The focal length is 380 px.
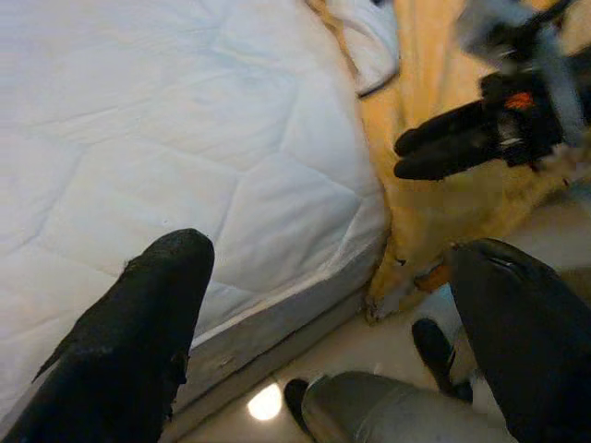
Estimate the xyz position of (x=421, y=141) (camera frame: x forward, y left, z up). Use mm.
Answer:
(317, -102, 67)

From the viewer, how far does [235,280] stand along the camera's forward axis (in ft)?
1.056

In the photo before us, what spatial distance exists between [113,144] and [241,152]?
4.14 inches

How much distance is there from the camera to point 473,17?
0.215 m

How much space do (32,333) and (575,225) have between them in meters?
1.116

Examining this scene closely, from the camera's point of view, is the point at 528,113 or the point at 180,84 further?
the point at 180,84

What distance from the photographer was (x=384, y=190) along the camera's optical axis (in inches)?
14.35

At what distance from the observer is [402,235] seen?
16.01 inches

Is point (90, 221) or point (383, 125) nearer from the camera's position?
point (90, 221)

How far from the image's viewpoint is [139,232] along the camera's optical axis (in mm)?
290

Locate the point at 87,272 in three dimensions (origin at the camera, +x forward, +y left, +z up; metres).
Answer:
(0.278, 0.157, -0.038)

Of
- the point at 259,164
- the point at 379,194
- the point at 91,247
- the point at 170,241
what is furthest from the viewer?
the point at 379,194

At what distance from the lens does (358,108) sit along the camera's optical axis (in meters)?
0.346

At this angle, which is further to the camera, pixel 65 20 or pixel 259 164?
pixel 65 20

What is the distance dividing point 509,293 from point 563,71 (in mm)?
192

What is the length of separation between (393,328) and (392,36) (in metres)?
0.661

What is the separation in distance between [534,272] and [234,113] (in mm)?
292

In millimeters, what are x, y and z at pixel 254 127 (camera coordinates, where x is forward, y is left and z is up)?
(324, 39, 81)

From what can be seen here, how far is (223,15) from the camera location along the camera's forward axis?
0.375 m

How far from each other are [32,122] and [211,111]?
0.491ft

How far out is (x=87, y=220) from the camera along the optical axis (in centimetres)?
28.6

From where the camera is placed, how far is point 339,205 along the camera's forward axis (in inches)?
13.55

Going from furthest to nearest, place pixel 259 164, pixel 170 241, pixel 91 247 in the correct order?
pixel 259 164
pixel 91 247
pixel 170 241
